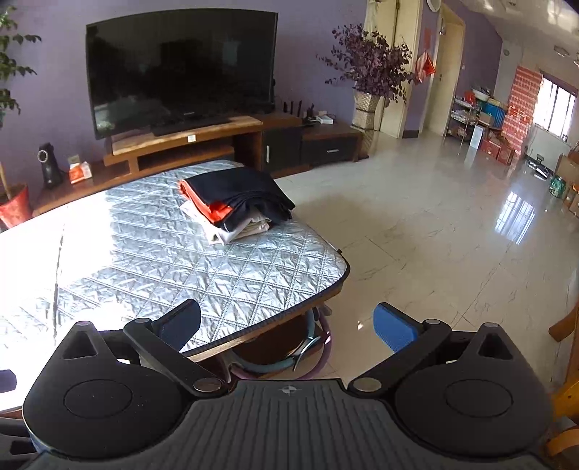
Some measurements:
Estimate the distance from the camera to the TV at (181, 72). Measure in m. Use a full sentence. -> The photo places the TV at (181, 72) at a depth of 1.13 meters.
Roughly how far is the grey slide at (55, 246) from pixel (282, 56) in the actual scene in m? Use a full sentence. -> I can't spot any grey slide.
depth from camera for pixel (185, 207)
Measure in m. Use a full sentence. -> The camera sees pixel (185, 207) at a depth of 0.60 meters.
